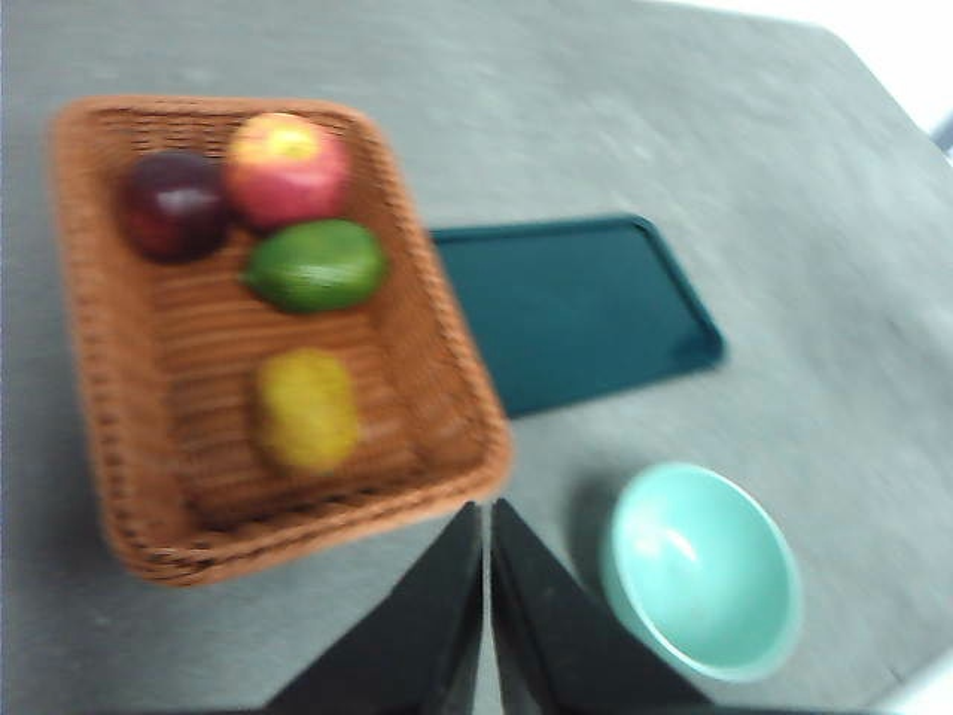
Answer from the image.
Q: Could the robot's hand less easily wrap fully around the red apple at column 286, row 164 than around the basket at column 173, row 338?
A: no
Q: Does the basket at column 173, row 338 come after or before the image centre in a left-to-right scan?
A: before
